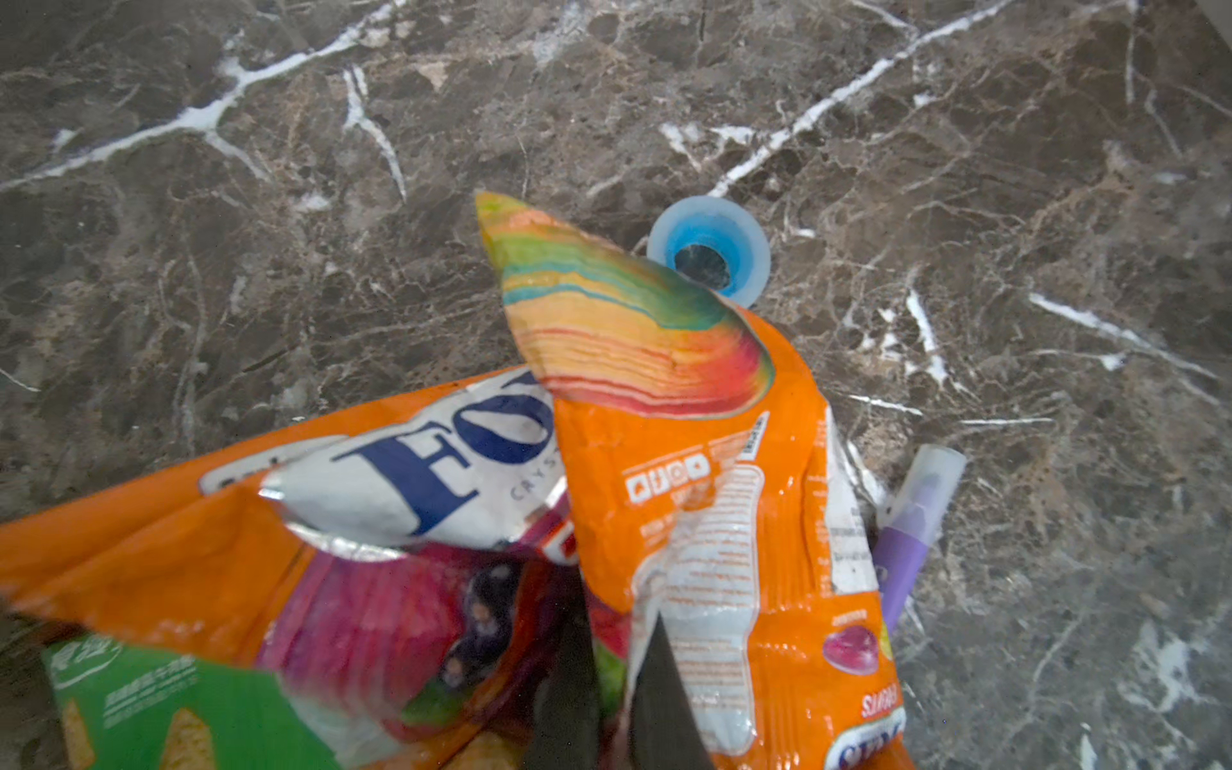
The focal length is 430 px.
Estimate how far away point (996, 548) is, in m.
0.168
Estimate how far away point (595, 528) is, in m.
0.066
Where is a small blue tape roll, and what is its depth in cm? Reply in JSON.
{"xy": [703, 220], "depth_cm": 17.5}
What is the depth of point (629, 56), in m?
0.208
